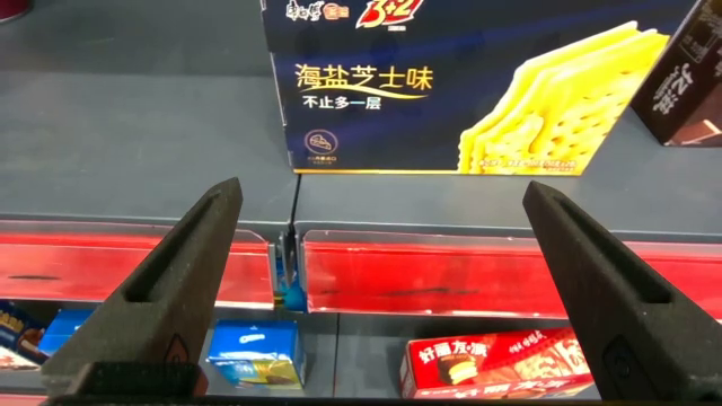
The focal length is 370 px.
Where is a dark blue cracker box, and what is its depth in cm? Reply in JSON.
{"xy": [474, 85], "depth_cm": 16.3}
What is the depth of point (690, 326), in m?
0.070
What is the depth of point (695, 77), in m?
0.199
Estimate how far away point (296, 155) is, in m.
0.197
